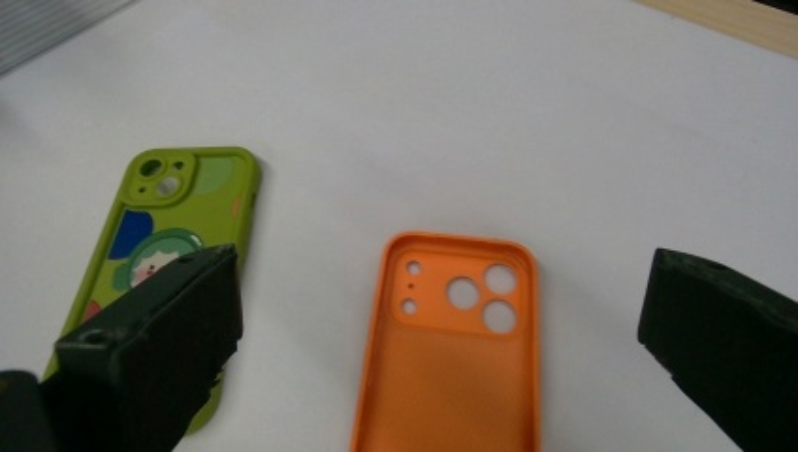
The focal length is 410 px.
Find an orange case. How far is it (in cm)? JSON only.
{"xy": [450, 400], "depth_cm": 17.6}
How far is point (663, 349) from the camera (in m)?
0.08
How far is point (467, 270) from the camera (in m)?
0.20
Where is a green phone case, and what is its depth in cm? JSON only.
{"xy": [181, 211], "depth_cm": 21.8}
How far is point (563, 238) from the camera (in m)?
0.21
